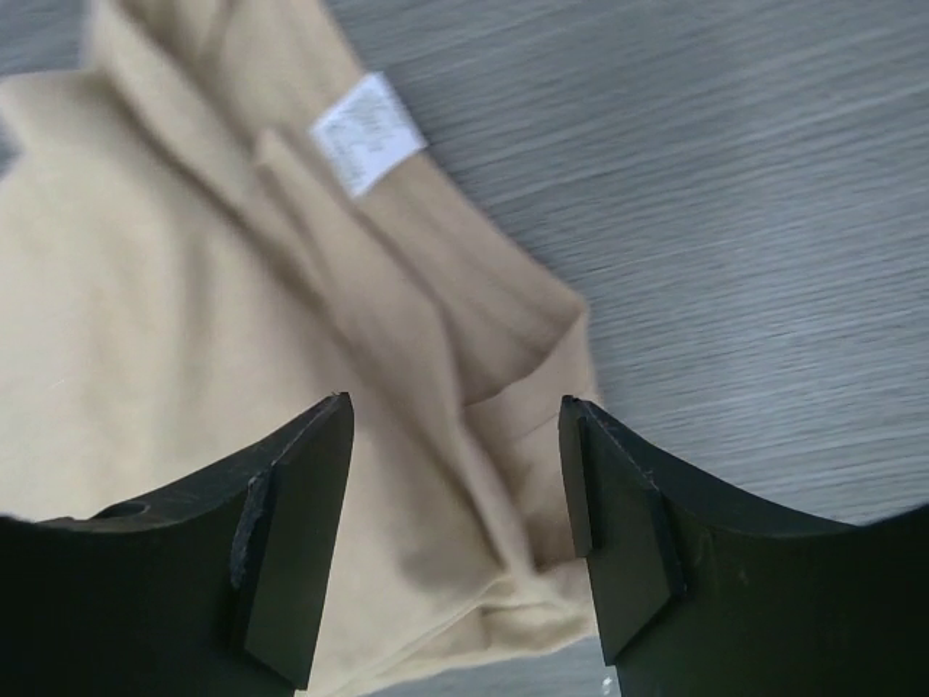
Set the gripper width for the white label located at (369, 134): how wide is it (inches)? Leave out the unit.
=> 1.2
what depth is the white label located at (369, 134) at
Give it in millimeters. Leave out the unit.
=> 187
